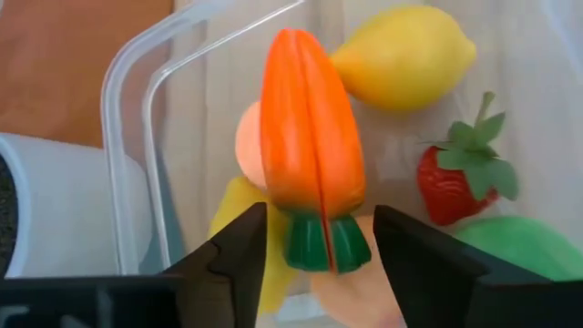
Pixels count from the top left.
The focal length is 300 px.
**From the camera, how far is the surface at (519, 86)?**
~13 centimeters

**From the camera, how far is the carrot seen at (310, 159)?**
~10 centimeters

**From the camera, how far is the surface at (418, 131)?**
~15 centimeters

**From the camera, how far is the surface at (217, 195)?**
~18 centimeters

